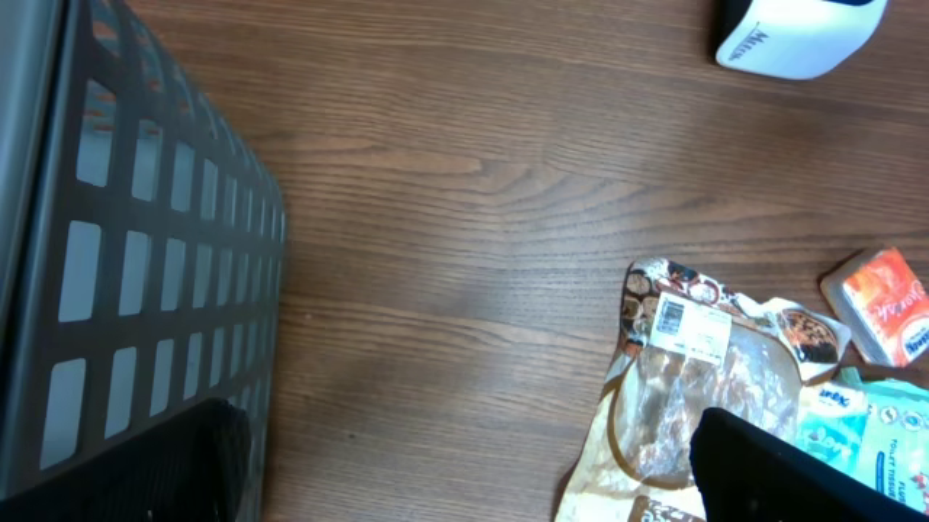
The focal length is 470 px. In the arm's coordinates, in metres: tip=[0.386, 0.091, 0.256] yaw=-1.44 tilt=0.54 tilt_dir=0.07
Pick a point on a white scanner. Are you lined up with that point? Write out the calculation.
White scanner: at (791, 38)
Where the gripper would land: (451, 335)
Offset right in the image: about 0.237 m
Offset up in the image: about 0.214 m
Image right, in the arm's axes = (cos(yaw), sin(yaw)) = (cos(-1.44), sin(-1.44)) = (0.130, -0.991)
Image up, in the arm's axes = (-sin(yaw), cos(yaw)) = (0.991, 0.130)
Move = offset right * image right + offset up * image up = 0.237 * (0.130, -0.991) + 0.214 * (0.991, 0.130) = (0.243, -0.207) m
Goal = tip + move = (0.386, 0.091) + (0.243, -0.207) = (0.629, -0.116) m
Distance to move = sqrt(0.243^2 + (-0.207)^2) = 0.319 m
Lined up (within 0.02 m)? 0.319 >= 0.02, so no
